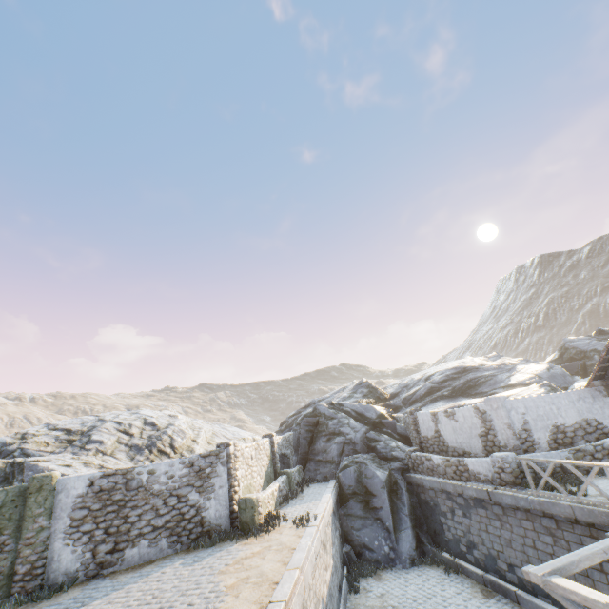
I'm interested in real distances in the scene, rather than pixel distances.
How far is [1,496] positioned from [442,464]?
1680 centimetres

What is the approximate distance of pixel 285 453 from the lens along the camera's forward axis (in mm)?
19531

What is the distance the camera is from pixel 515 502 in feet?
34.8

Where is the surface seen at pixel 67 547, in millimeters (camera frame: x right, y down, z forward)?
(-7413, 7591, 9508)

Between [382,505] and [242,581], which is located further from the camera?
[382,505]

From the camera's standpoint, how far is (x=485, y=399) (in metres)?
13.1

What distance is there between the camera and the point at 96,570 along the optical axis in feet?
31.4

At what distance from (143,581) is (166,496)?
2628 millimetres

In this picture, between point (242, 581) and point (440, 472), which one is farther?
point (440, 472)

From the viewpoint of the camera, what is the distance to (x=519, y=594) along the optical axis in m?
10.1

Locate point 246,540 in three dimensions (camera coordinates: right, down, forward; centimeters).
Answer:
(-200, 819, 1059)

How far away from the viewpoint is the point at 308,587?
7.93 metres

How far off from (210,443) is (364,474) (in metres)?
11.6

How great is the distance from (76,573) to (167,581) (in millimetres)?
3513

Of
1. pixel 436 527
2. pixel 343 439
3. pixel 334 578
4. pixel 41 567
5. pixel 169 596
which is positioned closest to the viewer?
pixel 169 596

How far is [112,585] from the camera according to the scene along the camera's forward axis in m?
8.70

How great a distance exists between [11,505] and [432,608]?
564 inches

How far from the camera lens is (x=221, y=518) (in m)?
11.4

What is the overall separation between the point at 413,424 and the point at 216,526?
11.7m

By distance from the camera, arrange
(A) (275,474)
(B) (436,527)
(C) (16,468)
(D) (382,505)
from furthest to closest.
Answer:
(A) (275,474), (D) (382,505), (B) (436,527), (C) (16,468)

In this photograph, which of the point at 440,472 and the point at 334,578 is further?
the point at 440,472

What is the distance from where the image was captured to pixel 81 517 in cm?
991

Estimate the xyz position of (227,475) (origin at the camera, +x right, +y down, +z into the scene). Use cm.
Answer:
(-304, 677, 1207)
